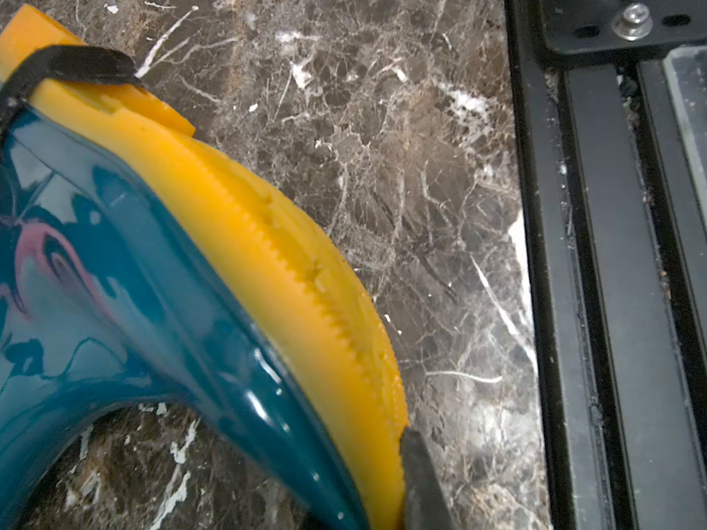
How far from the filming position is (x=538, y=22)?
6.73 inches

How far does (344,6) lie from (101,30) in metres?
0.171

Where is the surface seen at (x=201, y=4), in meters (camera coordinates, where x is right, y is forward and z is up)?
(-0.097, 0.241, 0.157)

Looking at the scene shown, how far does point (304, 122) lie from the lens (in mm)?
196

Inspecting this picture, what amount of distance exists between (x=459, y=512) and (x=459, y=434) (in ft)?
0.074

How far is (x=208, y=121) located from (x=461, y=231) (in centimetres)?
14.9

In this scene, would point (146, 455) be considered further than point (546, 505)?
Yes

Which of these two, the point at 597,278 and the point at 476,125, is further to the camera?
the point at 476,125

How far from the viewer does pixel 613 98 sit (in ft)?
0.520

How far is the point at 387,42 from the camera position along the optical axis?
0.198m

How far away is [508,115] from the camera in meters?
0.170

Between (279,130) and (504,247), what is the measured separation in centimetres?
12.4

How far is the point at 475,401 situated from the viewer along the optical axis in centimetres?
14.3

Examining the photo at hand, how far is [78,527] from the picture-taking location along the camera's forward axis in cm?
16.7

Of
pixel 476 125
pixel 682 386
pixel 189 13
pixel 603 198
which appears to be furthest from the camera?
pixel 189 13

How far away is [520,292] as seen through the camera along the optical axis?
150 mm

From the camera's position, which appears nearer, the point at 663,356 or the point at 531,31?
the point at 663,356

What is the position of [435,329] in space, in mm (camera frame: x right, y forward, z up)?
(33, 153, -23)

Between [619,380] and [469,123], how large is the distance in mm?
114

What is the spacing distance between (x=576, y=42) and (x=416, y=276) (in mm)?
121

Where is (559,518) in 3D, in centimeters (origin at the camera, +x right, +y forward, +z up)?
(6.9, 13.0, -7.8)

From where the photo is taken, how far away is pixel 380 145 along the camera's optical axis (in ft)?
0.596

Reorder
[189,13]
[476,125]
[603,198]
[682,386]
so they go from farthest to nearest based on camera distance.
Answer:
[189,13] > [476,125] > [603,198] > [682,386]
